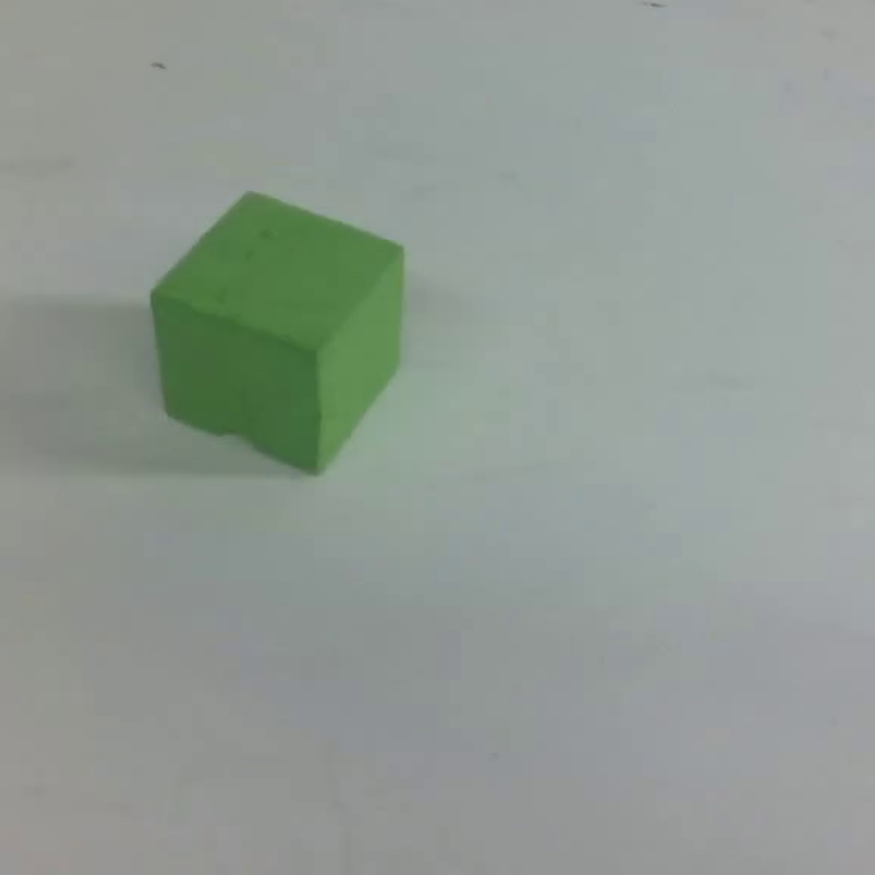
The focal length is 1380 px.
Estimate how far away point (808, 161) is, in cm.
36.8
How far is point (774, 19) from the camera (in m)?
0.42
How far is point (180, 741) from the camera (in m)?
0.23
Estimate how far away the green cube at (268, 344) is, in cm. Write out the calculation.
Real span ~ 4.6 cm
Endpoints: (234, 432), (318, 216)
Span in pixels = sqrt((318 - 234)**2 + (432 - 216)**2) = 232 px
Distance from the camera = focal length * real span / span in pixels = 1380 * 4.6 / 232 = 27.4 cm
